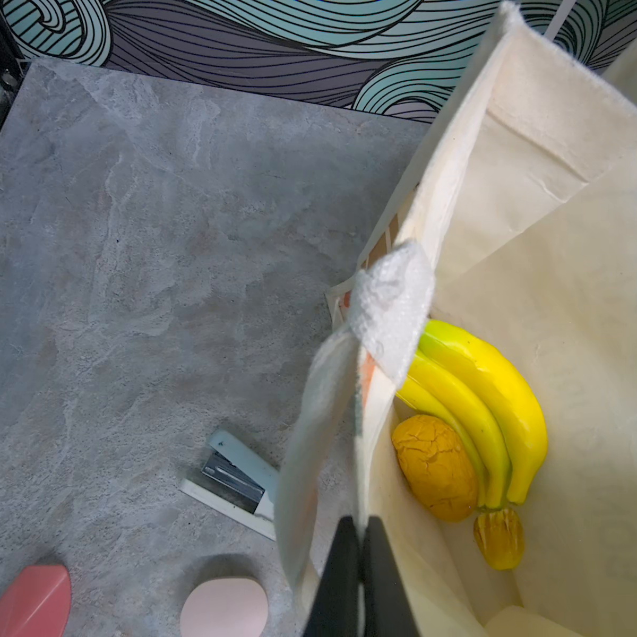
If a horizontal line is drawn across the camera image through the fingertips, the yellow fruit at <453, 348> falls above it.
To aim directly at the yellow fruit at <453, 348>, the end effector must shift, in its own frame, down.
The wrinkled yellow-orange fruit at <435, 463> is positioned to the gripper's right.
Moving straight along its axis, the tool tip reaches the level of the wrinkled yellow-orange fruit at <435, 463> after 16.1 cm.
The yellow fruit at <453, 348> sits 21.4 cm from the gripper's fingertips.
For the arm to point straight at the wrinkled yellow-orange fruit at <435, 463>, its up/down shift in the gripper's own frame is 14.6 cm down.
